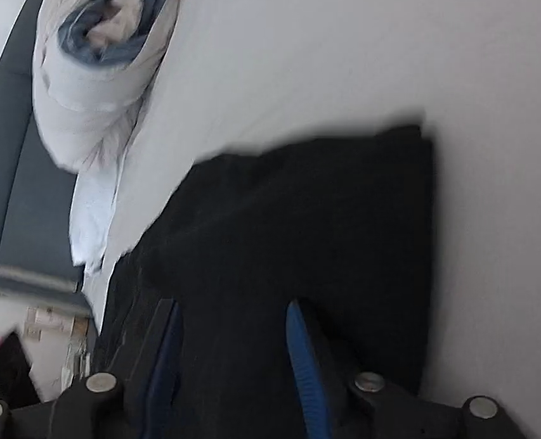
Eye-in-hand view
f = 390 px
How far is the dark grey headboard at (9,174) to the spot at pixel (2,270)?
0.43 m

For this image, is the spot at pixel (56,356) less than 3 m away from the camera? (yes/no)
yes

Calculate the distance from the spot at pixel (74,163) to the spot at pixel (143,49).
0.44 m

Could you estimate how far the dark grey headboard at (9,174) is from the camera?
1.44 m

